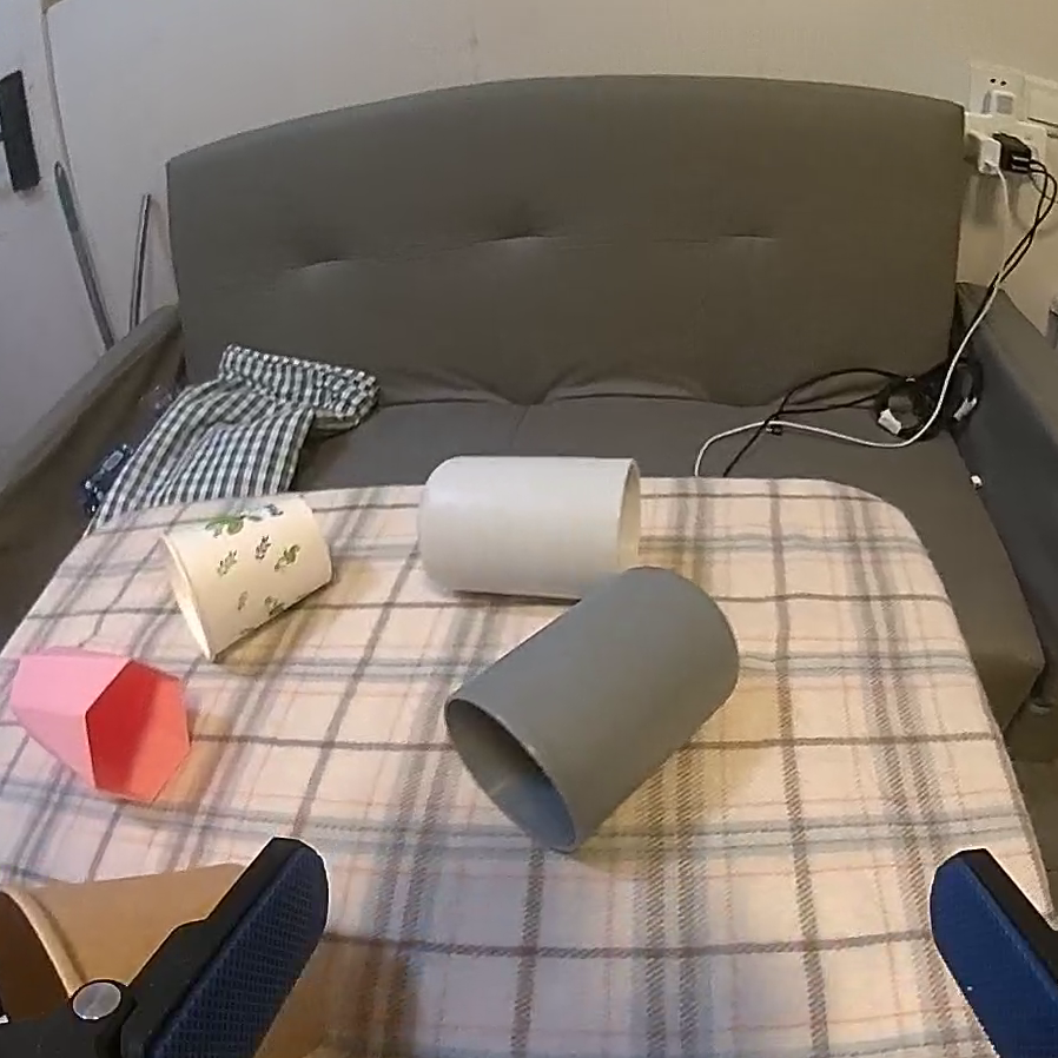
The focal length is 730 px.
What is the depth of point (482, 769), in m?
0.288
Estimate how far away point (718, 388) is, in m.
0.941
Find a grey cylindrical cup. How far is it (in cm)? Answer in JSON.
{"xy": [576, 716], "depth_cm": 23.8}
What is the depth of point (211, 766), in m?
0.296
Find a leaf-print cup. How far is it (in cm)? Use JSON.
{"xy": [243, 562], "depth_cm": 32.2}
